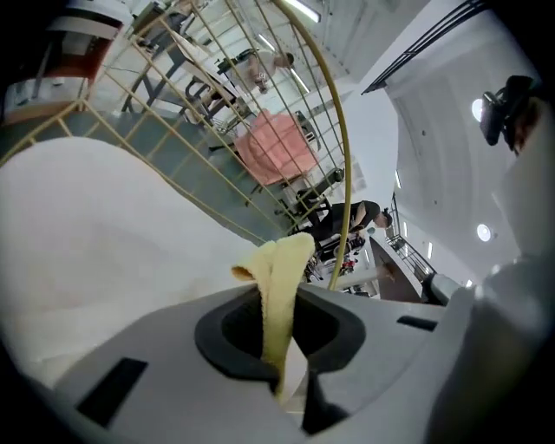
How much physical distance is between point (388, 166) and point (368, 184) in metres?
0.799

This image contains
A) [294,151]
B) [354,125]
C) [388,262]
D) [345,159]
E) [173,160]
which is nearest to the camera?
[345,159]

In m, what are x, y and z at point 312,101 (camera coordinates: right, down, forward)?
(0.667, -2.141, 1.853)

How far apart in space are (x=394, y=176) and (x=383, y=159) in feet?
1.976

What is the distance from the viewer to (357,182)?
9.761ft

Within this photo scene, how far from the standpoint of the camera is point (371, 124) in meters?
2.440

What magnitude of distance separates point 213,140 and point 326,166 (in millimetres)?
2677

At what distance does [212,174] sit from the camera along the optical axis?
0.959m

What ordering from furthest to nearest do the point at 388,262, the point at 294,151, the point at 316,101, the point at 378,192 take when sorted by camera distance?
the point at 378,192
the point at 316,101
the point at 294,151
the point at 388,262

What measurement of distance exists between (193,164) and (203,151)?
0.769 ft

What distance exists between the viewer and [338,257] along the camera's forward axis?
271mm

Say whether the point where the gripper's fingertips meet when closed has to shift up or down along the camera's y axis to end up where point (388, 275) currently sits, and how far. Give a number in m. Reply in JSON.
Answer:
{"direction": "down", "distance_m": 0.128}

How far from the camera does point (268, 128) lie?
3.547ft

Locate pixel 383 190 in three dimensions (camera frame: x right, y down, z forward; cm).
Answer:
(304.8, -82.0, 303.6)

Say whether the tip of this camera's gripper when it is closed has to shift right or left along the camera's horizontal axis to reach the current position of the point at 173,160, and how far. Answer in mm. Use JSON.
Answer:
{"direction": "left", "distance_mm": 656}

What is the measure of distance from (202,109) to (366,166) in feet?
11.924

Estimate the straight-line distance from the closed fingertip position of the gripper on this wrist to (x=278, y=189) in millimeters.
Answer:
2592

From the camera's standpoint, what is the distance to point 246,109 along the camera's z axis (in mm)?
1357

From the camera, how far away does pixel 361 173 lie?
9.417 feet

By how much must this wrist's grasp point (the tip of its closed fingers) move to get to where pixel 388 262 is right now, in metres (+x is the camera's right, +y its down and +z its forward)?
(0.348, 0.084, 0.218)

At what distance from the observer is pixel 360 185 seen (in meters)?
2.992

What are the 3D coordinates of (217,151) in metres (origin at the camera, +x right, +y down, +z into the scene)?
(-0.582, -0.675, 1.146)

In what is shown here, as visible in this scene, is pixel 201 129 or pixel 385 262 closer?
pixel 385 262

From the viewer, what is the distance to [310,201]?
1.806m

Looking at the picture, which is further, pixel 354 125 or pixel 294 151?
pixel 354 125

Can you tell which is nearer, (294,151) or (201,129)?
(201,129)

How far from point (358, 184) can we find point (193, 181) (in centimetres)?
354.3
